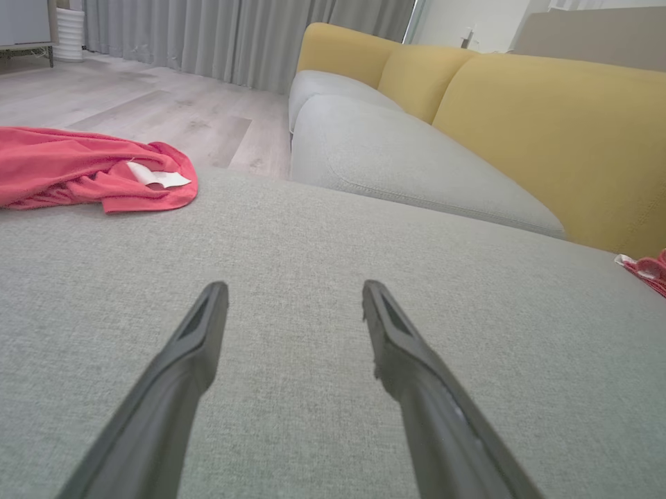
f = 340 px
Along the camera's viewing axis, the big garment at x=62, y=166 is 0.25 meters out.
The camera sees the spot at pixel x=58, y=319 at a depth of 0.17 meters.
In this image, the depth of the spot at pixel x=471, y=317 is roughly 0.28 meters.
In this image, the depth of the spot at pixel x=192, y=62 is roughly 3.27 meters.
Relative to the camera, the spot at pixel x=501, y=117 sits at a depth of 1.17 meters.
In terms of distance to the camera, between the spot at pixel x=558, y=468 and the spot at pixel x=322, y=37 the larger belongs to the spot at pixel x=322, y=37.
